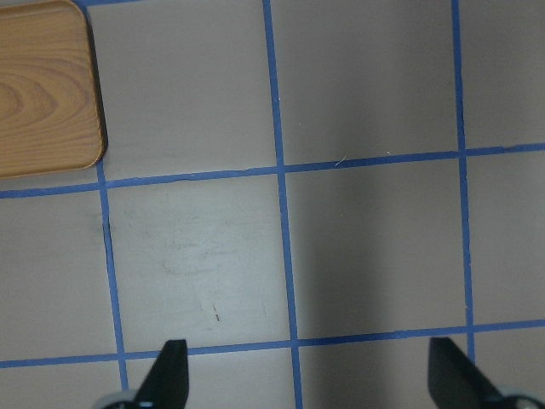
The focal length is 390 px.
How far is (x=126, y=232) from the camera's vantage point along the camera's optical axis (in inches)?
21.10

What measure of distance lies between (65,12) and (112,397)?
527mm

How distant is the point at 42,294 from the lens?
1.783ft

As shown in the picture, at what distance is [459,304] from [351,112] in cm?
29.9

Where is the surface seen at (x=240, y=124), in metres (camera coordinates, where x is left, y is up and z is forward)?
(0.047, 0.105, 0.524)

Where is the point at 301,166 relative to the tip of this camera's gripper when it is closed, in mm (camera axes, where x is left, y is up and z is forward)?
(-21, 108, 366)

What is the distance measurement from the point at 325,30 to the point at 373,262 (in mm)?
315

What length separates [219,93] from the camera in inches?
20.55

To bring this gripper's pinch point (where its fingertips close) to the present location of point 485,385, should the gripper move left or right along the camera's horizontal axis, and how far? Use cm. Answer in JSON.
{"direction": "right", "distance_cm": 4.8}

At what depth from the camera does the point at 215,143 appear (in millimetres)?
526

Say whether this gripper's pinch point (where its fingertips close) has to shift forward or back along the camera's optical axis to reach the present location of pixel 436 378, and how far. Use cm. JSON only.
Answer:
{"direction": "back", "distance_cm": 2.2}

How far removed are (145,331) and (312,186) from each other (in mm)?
305

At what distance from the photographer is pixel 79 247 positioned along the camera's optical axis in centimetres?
53.8

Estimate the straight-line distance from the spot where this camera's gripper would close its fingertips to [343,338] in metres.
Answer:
0.41

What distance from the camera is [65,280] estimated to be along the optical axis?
54.2cm

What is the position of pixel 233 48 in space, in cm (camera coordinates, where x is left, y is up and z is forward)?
(5.6, 20.3, 51.8)

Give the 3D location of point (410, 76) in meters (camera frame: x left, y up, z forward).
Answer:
(-0.177, 0.167, 0.516)

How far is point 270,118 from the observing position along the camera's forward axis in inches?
20.59

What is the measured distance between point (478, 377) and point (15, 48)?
24.68 inches

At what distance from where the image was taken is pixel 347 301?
0.54 metres

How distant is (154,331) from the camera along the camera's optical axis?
1.787 feet

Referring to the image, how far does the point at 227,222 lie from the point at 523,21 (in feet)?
1.54
